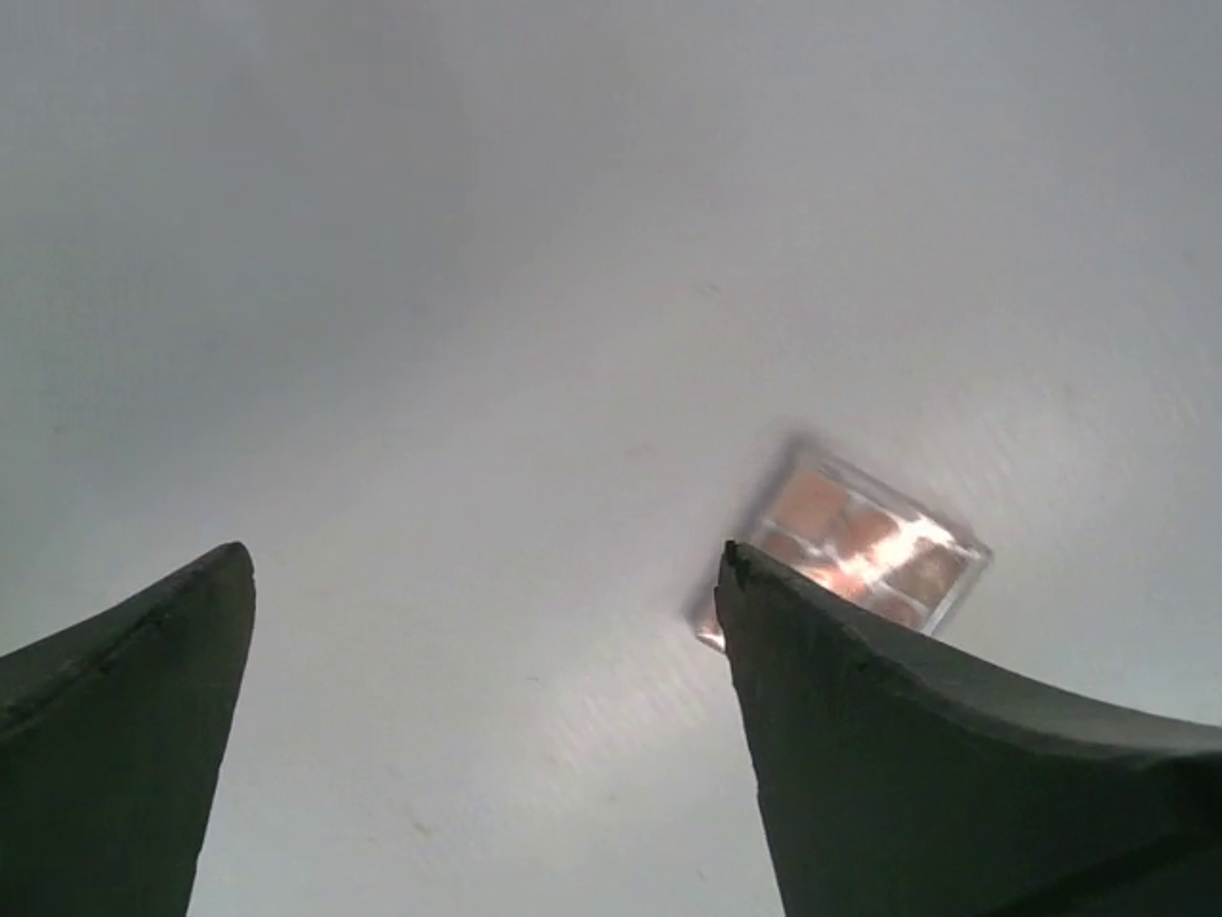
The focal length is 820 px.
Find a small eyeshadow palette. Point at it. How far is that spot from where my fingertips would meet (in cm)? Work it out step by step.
Where the fingertips would meet: at (484, 559), depth ≈ 14.9 cm
Small eyeshadow palette: at (844, 530), depth ≈ 25.7 cm
Forward = object depth - fingertip depth = 25.7 - 14.9 = 10.8 cm
Right of the fingertips ≈ 11.2 cm
Down from the fingertips ≈ 0.4 cm
Total distance = sqrt(forward^2 + right^2 + down^2) = sqrt(10.8^2 + 11.2^2 + 0.4^2) = 15.6 cm
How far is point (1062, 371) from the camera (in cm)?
24.7
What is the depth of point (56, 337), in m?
0.277
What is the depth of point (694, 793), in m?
0.285
